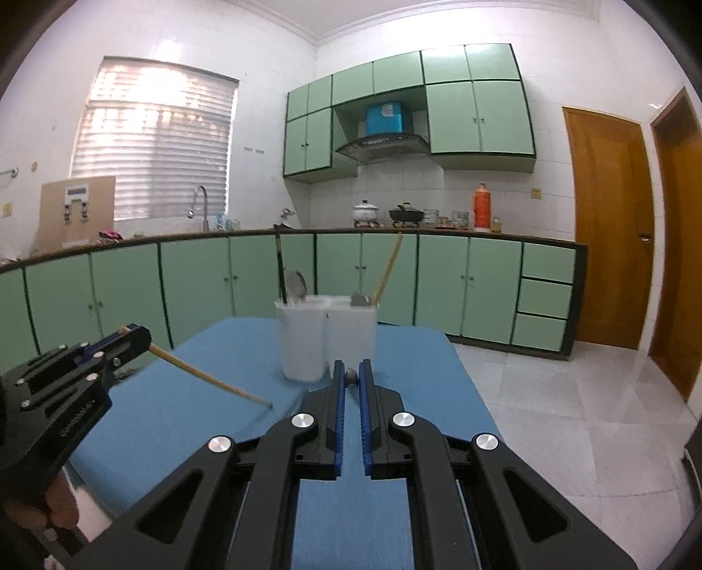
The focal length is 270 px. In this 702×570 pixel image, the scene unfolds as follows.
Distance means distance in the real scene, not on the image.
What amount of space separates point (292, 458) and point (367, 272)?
2073mm

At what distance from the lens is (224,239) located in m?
1.57

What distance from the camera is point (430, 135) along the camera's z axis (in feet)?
5.51

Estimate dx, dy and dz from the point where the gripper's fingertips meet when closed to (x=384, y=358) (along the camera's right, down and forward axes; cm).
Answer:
(6.1, 7.4, 36.0)

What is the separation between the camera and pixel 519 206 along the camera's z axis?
71.27 inches

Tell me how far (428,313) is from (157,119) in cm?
261.6

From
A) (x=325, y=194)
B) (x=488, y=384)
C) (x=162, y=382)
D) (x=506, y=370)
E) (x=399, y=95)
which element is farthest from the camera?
(x=325, y=194)

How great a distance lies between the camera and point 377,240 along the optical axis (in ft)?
6.58

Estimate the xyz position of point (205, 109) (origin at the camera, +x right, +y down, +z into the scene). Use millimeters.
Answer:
(-1260, -1650, 1651)

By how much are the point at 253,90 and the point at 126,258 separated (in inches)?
83.15

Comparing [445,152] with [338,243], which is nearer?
[445,152]

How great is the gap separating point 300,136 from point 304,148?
0.17m

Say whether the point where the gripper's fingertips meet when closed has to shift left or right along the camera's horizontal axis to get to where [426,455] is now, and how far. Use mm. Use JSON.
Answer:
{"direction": "right", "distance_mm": 19}

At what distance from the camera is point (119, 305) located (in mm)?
1054

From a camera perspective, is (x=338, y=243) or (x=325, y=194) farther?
(x=325, y=194)

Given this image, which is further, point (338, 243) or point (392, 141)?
point (338, 243)

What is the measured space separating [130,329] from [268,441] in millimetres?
143

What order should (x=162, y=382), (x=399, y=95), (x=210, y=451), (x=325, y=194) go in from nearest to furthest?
(x=210, y=451), (x=162, y=382), (x=399, y=95), (x=325, y=194)

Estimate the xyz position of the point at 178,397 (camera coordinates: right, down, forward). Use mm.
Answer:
(-256, 147, 322)

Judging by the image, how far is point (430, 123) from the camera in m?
1.65

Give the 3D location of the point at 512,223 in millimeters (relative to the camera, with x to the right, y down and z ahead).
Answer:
(1335, -625, 1881)

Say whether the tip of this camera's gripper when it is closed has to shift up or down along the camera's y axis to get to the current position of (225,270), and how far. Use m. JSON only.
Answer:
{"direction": "up", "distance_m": 0.222}

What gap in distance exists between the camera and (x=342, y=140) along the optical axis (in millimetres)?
2274

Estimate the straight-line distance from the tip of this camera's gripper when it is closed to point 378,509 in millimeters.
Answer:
156

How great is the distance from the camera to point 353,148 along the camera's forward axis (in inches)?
81.12

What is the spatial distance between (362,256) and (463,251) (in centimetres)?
79.2

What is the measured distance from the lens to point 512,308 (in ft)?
5.07
